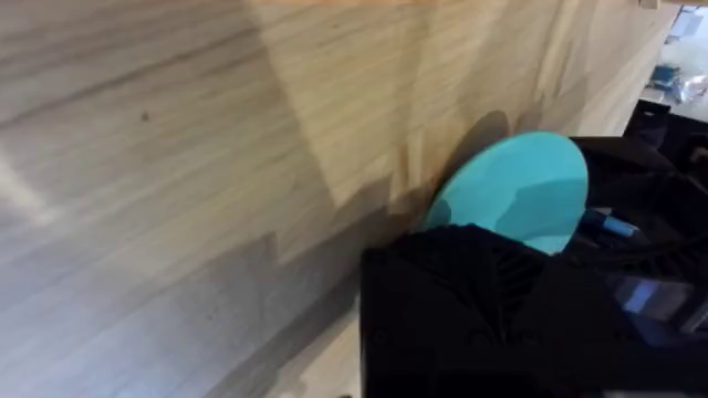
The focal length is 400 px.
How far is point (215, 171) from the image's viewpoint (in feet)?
0.301

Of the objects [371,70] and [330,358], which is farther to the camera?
[330,358]

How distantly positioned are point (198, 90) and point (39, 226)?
37mm

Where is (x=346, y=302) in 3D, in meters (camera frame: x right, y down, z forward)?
(-0.002, 0.042, 0.171)

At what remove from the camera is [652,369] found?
103 mm

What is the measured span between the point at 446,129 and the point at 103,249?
14.0 centimetres

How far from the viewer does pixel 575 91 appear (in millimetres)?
352

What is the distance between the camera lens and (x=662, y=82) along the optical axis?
2198 millimetres

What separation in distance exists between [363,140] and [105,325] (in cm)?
8.6

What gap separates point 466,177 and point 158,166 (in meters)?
0.147

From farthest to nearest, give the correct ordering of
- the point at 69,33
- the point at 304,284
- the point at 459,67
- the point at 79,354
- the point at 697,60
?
the point at 697,60, the point at 459,67, the point at 304,284, the point at 79,354, the point at 69,33

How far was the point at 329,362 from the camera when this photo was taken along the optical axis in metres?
0.182

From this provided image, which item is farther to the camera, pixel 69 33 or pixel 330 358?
pixel 330 358

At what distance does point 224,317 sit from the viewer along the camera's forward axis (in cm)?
11.5

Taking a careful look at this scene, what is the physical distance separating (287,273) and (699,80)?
9.455 feet

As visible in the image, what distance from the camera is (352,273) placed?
0.165 meters

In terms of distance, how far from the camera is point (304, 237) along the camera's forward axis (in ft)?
0.422

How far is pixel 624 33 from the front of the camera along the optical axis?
0.417m

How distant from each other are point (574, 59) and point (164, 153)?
1.038ft

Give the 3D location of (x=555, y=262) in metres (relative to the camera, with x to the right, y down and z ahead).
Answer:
(0.081, 0.023, 0.159)

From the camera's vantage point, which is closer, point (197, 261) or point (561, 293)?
point (197, 261)

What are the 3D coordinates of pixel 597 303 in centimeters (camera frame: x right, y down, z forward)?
(8.6, 3.5, 14.0)

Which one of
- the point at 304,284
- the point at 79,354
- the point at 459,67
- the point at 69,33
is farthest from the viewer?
the point at 459,67
